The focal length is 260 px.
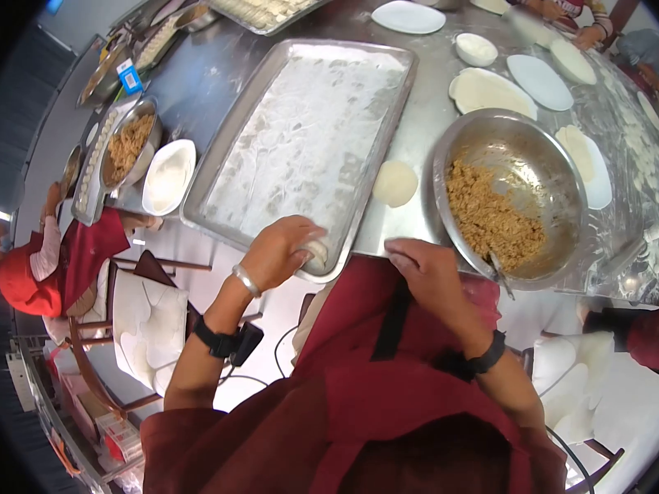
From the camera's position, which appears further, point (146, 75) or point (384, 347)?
point (146, 75)

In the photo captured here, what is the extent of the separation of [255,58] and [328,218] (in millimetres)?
510

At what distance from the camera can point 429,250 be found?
0.934 feet

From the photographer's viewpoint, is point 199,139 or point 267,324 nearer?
point 199,139

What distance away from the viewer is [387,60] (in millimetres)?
425

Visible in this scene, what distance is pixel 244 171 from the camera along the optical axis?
1.511 feet

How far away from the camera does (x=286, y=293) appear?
3.515 feet

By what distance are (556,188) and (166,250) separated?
1634 millimetres

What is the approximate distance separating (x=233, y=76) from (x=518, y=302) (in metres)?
1.26

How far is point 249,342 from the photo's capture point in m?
0.34

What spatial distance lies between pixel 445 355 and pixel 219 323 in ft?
1.00

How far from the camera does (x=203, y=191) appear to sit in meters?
0.46

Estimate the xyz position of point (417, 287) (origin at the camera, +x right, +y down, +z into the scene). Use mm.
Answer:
(106, 49, 293)

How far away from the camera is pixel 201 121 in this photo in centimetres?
51.8

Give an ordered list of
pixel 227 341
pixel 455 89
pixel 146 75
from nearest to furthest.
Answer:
pixel 227 341
pixel 455 89
pixel 146 75

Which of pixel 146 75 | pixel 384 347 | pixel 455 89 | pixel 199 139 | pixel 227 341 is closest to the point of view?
pixel 227 341

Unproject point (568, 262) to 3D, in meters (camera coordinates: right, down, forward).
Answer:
(0.355, 0.024, 0.253)

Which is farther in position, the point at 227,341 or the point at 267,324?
the point at 267,324

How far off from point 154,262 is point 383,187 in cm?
78.0

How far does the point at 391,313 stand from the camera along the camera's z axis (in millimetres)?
368

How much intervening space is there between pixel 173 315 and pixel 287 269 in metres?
0.53

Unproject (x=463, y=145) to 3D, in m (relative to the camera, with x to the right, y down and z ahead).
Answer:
(0.214, -0.167, 0.348)

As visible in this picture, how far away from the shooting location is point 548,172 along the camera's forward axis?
31.7cm
